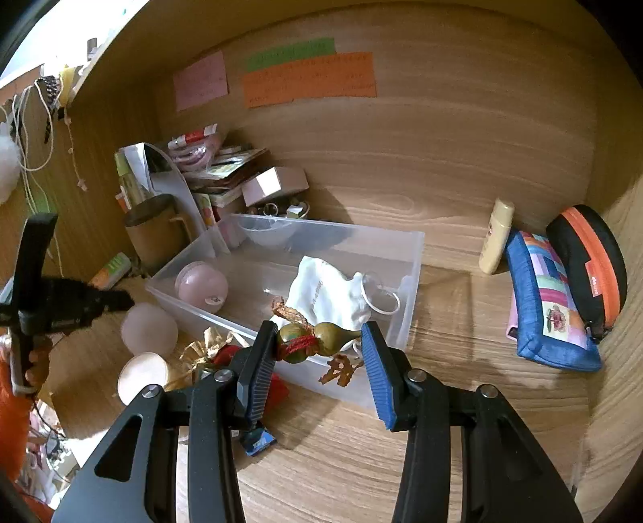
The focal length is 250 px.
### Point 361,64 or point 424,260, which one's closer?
That would be point 361,64.

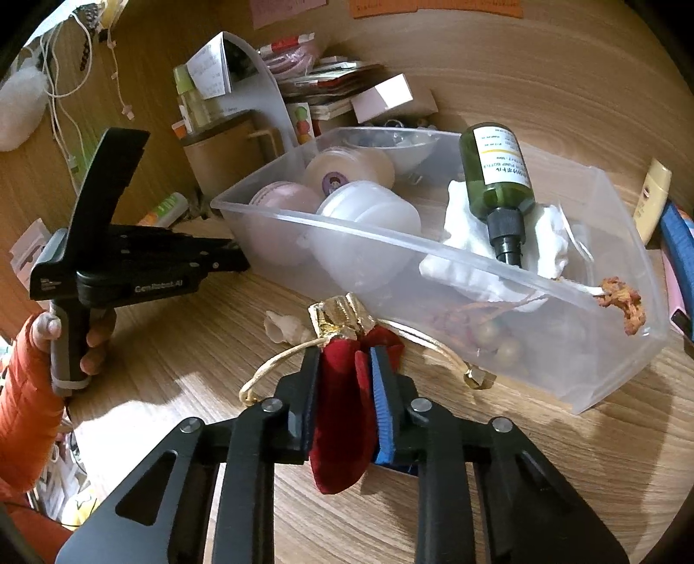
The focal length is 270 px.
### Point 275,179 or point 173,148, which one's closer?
That would be point 275,179.

